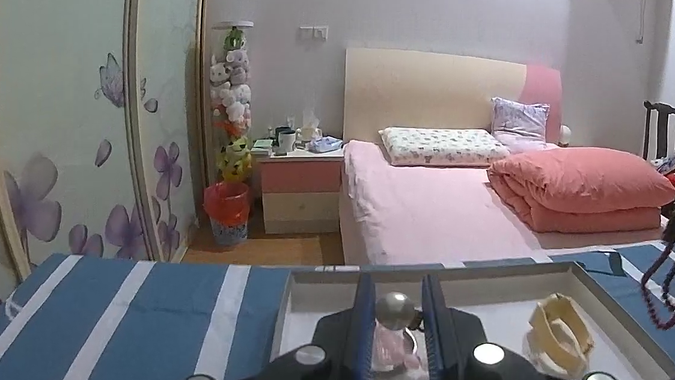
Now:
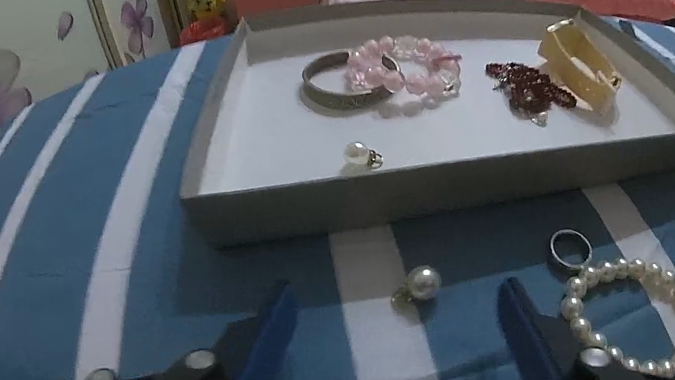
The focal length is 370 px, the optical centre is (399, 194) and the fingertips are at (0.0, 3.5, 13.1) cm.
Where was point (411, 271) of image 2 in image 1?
out of view
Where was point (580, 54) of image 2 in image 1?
[564, 318]
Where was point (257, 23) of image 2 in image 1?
[300, 275]
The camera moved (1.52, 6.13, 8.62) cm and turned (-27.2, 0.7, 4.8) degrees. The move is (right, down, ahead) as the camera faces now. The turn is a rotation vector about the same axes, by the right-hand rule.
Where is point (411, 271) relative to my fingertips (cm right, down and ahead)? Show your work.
In image 1: out of view, so can't triangulate
Depth by eye ≈ 14.9 cm
Right of the camera = (x - centre x) × depth / focal length = (411 - 399) × 14.9 / 370 = 0.5 cm
Down from the camera = (y - centre y) × depth / focal length = (271 - 194) × 14.9 / 370 = 3.1 cm
Offset = (right, down, depth) - fingertips = (0.5, 3.1, 14.9) - (0.0, 3.5, 13.1) = (0.5, -0.4, 1.8) cm
Between the fingers? no
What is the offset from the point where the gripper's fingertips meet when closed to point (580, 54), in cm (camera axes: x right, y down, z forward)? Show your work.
In image 1: (564, 318)
Lens distortion: too large to triangulate
Depth by eye ≈ 26.6 cm
Right of the camera ≈ 15.1 cm
Down from the camera ≈ -11.7 cm
Offset = (right, down, depth) - fingertips = (15.1, -11.7, 26.6) - (0.0, 3.5, 13.1) = (15.1, -15.2, 13.5) cm
Between the fingers? no
